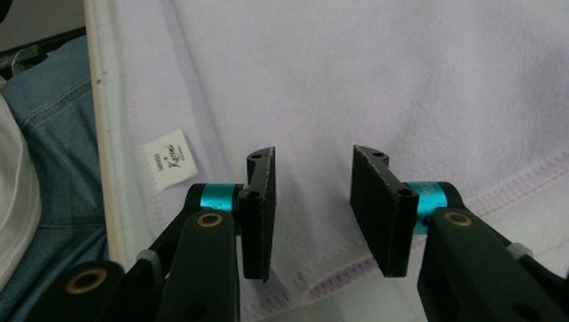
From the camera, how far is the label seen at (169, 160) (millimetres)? Around 150 millimetres.
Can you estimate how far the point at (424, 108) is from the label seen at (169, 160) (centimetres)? Around 13.6 centimetres.
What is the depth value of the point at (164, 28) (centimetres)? Depth: 19.5 centimetres.
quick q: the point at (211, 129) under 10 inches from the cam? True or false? True
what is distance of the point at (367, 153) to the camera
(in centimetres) Its depth is about 9.6 centimetres.
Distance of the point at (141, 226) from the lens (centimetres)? The camera is 12.9 centimetres from the point at (141, 226).
